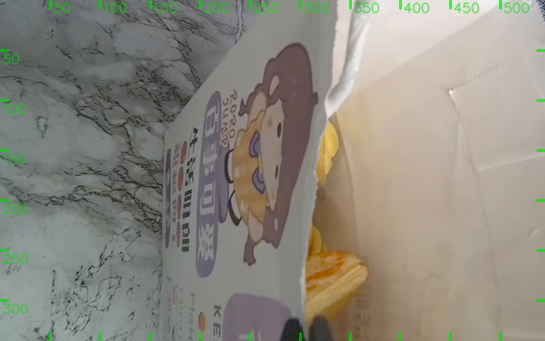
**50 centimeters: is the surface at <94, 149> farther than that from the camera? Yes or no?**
no

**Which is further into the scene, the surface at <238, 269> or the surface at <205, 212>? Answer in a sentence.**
Of the surface at <238, 269> and the surface at <205, 212>, the camera is farther from the surface at <205, 212>.

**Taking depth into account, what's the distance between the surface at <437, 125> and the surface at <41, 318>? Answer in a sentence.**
The surface at <41, 318> lies at a distance from the surface at <437, 125> of about 28.9 centimeters.

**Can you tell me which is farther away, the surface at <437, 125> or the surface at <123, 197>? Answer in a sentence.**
Of the surface at <437, 125> and the surface at <123, 197>, the one farther from the camera is the surface at <123, 197>.

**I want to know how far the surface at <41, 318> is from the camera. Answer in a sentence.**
The estimated depth of the surface at <41, 318> from the camera is 28.6 centimeters.

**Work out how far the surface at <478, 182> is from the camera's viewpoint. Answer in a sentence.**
Relative to the camera, the surface at <478, 182> sits at a depth of 18.1 centimeters.

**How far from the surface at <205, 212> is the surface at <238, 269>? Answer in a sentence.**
The Euclidean distance from the surface at <238, 269> to the surface at <205, 212> measures 5.8 centimeters.

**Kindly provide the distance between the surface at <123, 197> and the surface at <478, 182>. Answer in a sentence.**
The 3D distance between the surface at <123, 197> and the surface at <478, 182> comes to 26.2 centimeters.

